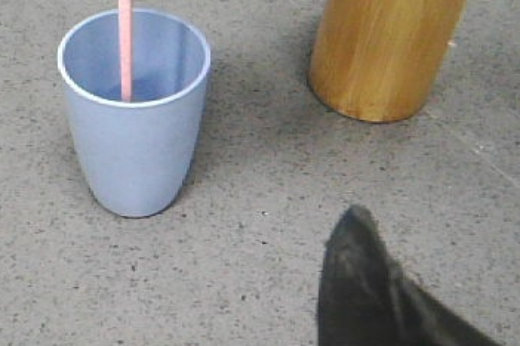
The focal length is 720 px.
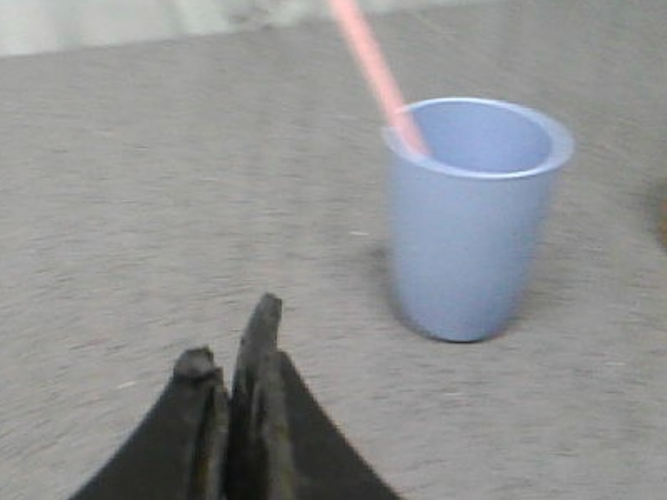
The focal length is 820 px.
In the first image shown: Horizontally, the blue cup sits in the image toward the left.
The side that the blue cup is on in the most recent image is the right.
